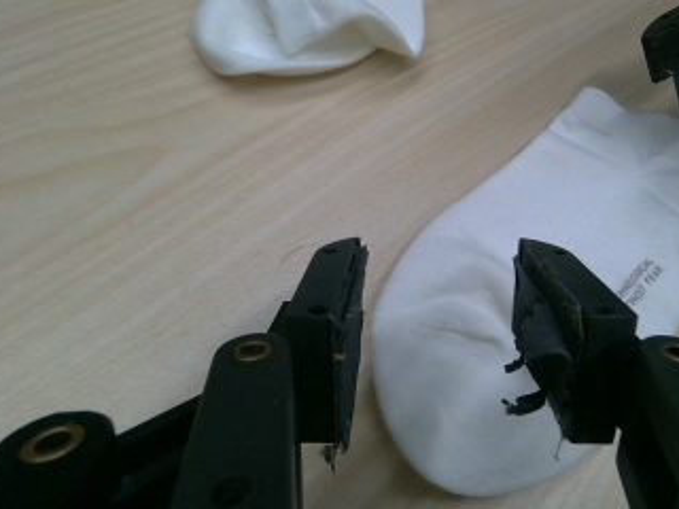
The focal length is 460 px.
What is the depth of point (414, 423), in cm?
12.0
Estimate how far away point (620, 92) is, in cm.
22.0
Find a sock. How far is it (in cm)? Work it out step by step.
Pixel: (283, 37)
Edge pixels: (194, 37), (423, 37)
Size in the image = 423 − 194 = 229 px
True size ≈ 8.9 cm
Depth = focal length × true size ÷ size in the image = 460 × 8.9 ÷ 229 = 17.9 cm
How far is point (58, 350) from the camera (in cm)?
11.4
